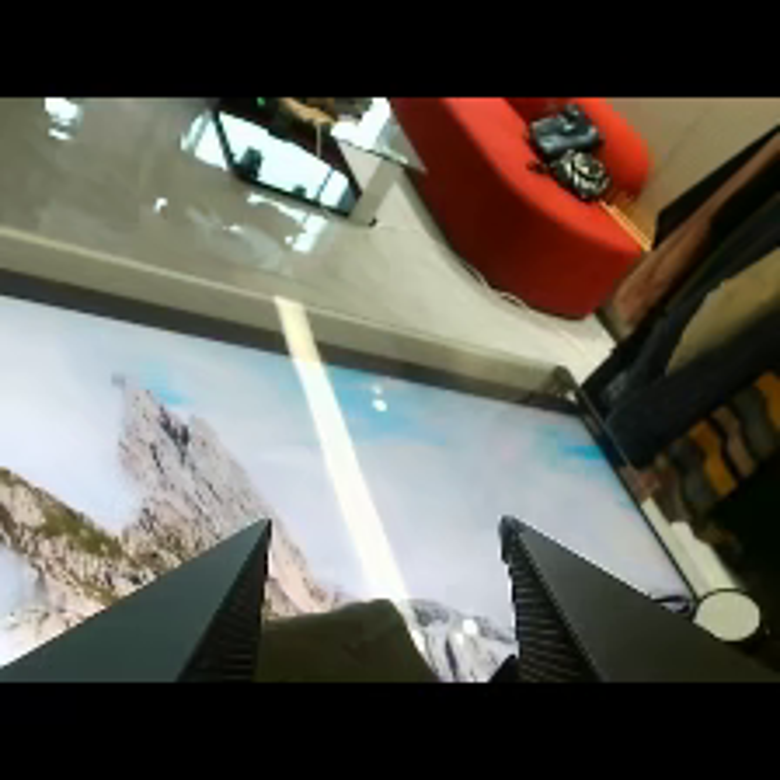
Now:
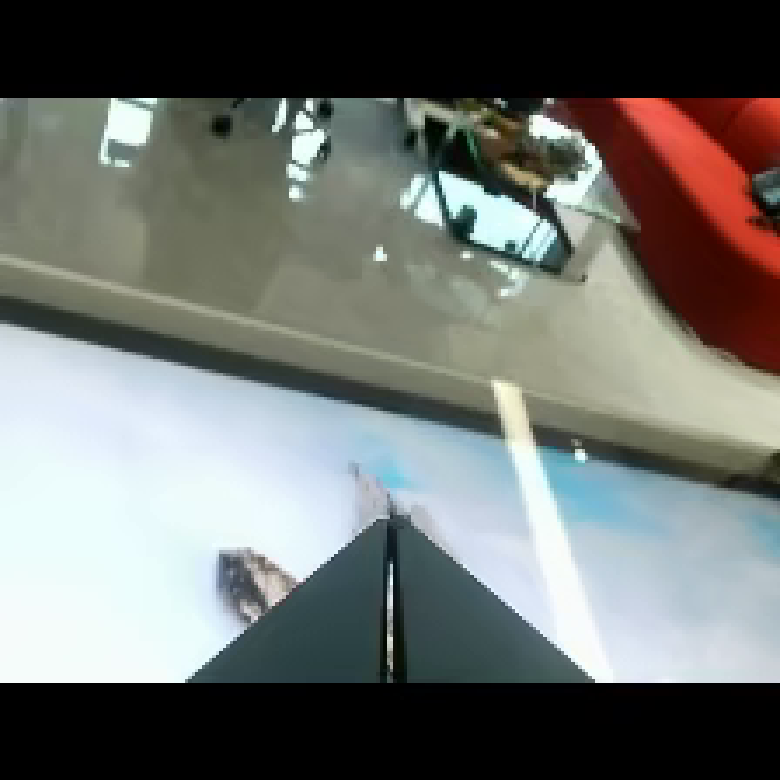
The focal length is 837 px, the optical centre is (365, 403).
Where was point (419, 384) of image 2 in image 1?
[196, 302]
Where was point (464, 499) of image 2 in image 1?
[248, 414]
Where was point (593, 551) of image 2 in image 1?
[383, 460]
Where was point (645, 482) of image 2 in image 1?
[432, 394]
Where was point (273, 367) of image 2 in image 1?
[26, 283]
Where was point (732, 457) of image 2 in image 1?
[513, 371]
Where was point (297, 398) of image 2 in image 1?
[56, 316]
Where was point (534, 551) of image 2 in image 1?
[323, 463]
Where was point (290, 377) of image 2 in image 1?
[48, 294]
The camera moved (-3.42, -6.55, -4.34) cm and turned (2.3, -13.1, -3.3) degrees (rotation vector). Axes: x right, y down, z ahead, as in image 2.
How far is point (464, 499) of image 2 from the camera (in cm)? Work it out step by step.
Match in image 1: (248, 414)
Lens distortion: small
With the camera's turn undone = (248, 414) rotated by (-2.3, 13.1, 3.3) degrees = (439, 446)
Shift in y = 446 - 499 = -53 px
Pixels from centre = 446 - 403 = 43 px
Depth = (focal length · move down - pixels from centre · move ahead) / shift = (837 · (-6.55) - 43 · (-4.34)) / (-53) = (-5482.35 - (-186.62)) / (-53) = -5295.73 / (-53) = 99.9 cm
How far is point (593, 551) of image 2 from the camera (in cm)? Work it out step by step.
Match in image 1: (383, 460)
Lens distortion: small
With the camera's turn undone = (383, 460) rotated by (-2.3, 13.1, 3.3) degrees = (575, 503)
Shift in y = 503 - 551 = -48 px
Pixels from centre = 503 - 403 = 100 px
Depth = (focal length · move down - pixels from centre · move ahead) / shift = (837 · (-6.55) - 100 · (-4.34)) / (-48) = (-5482.35 - (-434)) / (-48) = -5048.35 / (-48) = 105.2 cm
